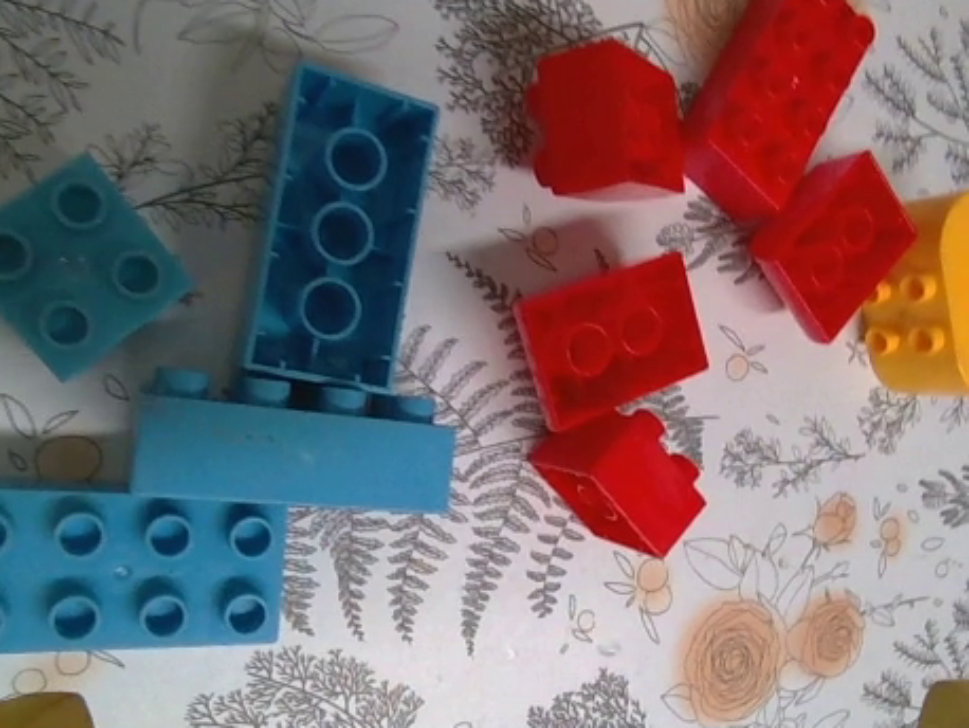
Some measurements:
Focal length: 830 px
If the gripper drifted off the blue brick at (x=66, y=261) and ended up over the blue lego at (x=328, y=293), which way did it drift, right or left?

right

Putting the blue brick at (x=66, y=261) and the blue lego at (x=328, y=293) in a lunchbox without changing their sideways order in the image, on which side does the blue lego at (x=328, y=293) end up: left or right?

right

